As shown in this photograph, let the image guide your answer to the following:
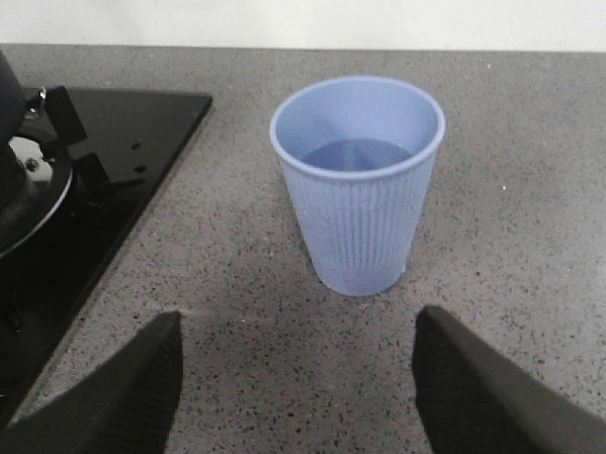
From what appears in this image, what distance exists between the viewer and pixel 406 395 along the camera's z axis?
251mm

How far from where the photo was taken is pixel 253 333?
28.4 centimetres

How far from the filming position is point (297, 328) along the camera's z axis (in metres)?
0.28

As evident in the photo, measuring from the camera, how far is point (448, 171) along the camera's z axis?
36.2 centimetres

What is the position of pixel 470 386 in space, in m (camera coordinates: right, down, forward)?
(0.028, 0.027, 0.085)

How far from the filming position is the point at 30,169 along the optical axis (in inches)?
15.23

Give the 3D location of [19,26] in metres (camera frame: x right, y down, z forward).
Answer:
(-0.329, -0.233, 0.573)

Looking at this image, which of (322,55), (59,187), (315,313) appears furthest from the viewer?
(322,55)

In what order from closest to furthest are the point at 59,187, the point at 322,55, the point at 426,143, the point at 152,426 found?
the point at 152,426, the point at 426,143, the point at 59,187, the point at 322,55

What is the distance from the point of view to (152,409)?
93 mm

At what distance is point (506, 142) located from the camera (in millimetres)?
380

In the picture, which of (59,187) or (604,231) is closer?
(604,231)

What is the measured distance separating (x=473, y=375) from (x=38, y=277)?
30.6 cm

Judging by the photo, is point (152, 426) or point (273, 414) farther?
point (273, 414)

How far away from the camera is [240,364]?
0.27 m

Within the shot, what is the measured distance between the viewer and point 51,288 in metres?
0.31

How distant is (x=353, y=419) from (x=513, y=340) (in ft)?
0.31

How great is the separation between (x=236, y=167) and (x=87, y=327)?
160mm

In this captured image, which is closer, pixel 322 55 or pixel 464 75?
pixel 464 75

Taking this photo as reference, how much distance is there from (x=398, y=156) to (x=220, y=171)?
6.63 inches

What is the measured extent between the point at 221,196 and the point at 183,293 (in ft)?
0.29

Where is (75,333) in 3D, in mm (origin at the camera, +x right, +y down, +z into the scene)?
(-134, 62, 296)

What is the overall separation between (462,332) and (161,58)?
0.51 metres
